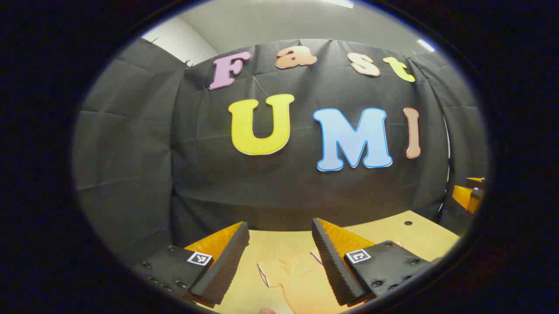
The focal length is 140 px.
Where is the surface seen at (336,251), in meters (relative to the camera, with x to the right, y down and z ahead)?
(0.040, 0.073, 0.071)

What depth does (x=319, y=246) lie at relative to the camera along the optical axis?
0.331 feet

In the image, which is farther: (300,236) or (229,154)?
(229,154)

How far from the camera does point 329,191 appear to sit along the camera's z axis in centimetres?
64.7

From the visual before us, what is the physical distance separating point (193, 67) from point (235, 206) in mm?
1662

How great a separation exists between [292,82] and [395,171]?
874mm

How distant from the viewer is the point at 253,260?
436 mm

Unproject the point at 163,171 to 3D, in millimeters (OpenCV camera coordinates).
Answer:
(-809, 91, 728)

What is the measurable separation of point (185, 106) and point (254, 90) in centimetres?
59.8

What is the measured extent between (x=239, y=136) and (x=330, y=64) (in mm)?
850

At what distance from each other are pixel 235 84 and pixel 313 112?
0.613 m

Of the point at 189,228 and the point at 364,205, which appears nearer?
the point at 364,205

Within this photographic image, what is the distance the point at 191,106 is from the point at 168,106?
0.269m

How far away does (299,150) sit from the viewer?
2.255 feet

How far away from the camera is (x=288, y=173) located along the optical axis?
684 millimetres

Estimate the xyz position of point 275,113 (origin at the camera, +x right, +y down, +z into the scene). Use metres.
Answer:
(-0.019, -0.292, 0.731)

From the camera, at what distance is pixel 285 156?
695mm

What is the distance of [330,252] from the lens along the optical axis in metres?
0.071

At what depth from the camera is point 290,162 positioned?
0.688 m

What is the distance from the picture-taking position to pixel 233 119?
2.519 feet

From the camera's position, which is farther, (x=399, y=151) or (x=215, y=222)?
(x=215, y=222)
